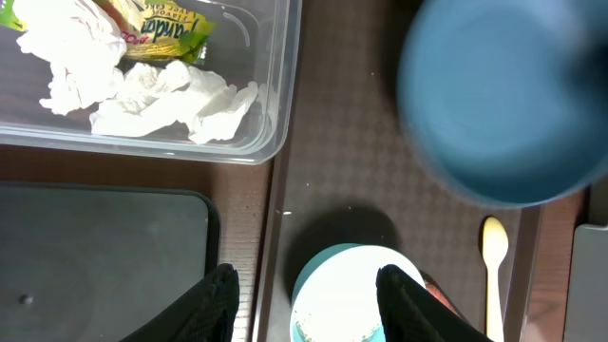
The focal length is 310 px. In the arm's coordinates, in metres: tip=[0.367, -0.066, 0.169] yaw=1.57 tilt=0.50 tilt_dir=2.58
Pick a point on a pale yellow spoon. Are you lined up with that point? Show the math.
Pale yellow spoon: pixel (495, 240)
Going straight down, the gripper lands at: (246, 203)
Offset right in the image ≈ 0.263 m
Offset up in the image ≈ -0.046 m
Image right, in the arm's axes = (cos(yaw), sin(yaw)) = (cos(1.57), sin(1.57)) = (0.001, 1.000)
Image up, in the arm's axes = (-sin(yaw), cos(yaw)) = (-1.000, 0.001)
Move = offset right · image right + offset up · image up = 0.263 · (0.001, 1.000) + (-0.046) · (-1.000, 0.001) = (0.046, 0.263) m
Goal = tip + move = (0.367, -0.066) + (0.046, 0.263) = (0.413, 0.197) m
Distance to move = √(0.046² + 0.263²) = 0.267 m
Lined up (within 0.02 m)? 0.267 ≥ 0.02, so no
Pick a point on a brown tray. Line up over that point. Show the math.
Brown tray: pixel (355, 194)
Going straight down, the gripper lands at: (246, 203)
Offset right in the image ≈ 0.100 m
Offset up in the image ≈ 0.007 m
Image right, in the arm's axes = (cos(yaw), sin(yaw)) = (cos(1.57), sin(1.57)) = (0.001, 1.000)
Image up, in the arm's axes = (-sin(yaw), cos(yaw)) = (-1.000, 0.001)
Move = offset right · image right + offset up · image up = 0.100 · (0.001, 1.000) + 0.007 · (-1.000, 0.001) = (-0.007, 0.100) m
Goal = tip + move = (0.367, -0.066) + (-0.007, 0.100) = (0.360, 0.034) m
Distance to move = √((-0.007)² + 0.100²) = 0.100 m
Already lined up (within 0.02 m)? 0.100 ≥ 0.02, so no
